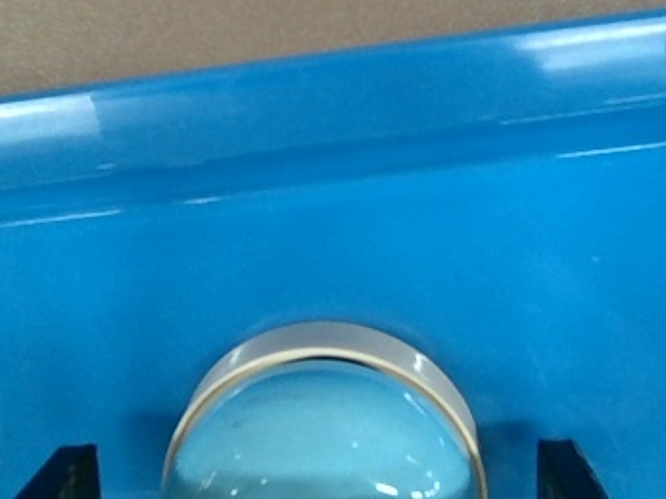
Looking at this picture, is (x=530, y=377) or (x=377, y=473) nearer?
(x=377, y=473)

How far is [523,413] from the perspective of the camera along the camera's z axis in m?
0.157

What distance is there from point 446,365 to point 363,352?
0.069 ft

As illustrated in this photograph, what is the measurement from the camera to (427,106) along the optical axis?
113 mm

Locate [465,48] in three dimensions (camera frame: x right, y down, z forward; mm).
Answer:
(20, -30, 110)

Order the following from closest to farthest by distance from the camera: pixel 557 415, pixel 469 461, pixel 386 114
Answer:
pixel 386 114 < pixel 469 461 < pixel 557 415

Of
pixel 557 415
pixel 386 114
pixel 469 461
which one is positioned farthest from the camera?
pixel 557 415

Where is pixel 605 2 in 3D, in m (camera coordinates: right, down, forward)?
(0.052, -0.047, 0.136)

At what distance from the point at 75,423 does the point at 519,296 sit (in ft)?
0.321

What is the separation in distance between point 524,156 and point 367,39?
38 mm

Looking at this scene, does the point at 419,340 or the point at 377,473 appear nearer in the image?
the point at 377,473

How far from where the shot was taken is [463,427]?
0.465ft

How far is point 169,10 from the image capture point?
142 mm

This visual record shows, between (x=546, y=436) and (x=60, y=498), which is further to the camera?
(x=546, y=436)

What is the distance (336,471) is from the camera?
0.126 meters

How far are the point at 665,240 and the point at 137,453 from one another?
4.69 inches

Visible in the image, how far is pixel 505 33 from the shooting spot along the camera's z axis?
109 millimetres

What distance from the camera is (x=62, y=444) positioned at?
0.167m

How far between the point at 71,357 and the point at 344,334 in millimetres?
59

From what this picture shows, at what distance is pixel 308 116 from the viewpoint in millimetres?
115

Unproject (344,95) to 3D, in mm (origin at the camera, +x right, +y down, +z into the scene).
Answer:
(2, -24, 114)

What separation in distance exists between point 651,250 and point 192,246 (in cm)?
9.2

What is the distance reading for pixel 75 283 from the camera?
157 millimetres
